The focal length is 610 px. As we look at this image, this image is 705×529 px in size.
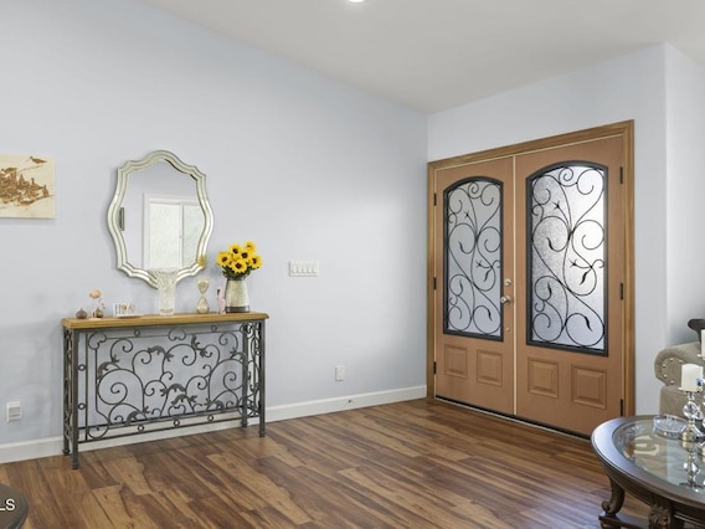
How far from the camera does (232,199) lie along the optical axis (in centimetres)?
453

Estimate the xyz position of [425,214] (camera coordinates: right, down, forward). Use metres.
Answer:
(0.66, -0.46, 5.55)

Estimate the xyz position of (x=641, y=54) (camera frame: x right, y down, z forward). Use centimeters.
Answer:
(185, -135, 387)

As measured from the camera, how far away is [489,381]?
4907 mm

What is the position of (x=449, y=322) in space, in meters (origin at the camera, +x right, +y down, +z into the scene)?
(0.86, 0.51, 5.34)

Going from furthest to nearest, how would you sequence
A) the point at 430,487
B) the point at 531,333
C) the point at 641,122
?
the point at 531,333 → the point at 641,122 → the point at 430,487

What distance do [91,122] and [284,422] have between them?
2.53 m

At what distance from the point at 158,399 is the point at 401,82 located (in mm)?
3038

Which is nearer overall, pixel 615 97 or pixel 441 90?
pixel 615 97

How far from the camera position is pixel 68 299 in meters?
3.94

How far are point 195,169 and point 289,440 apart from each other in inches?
79.2

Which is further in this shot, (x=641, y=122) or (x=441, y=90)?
(x=441, y=90)

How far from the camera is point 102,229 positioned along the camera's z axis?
404cm

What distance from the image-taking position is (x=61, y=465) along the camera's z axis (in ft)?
12.1

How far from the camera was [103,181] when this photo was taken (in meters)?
4.04

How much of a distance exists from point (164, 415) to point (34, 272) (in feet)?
4.19

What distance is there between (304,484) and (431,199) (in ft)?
9.74

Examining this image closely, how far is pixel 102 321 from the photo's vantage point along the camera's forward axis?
146 inches

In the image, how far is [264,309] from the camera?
15.3 ft

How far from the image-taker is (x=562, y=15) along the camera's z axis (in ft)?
11.6

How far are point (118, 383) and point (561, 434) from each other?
10.1ft

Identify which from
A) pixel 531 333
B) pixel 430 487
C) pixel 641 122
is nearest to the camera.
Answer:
pixel 430 487

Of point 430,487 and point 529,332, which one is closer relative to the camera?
point 430,487
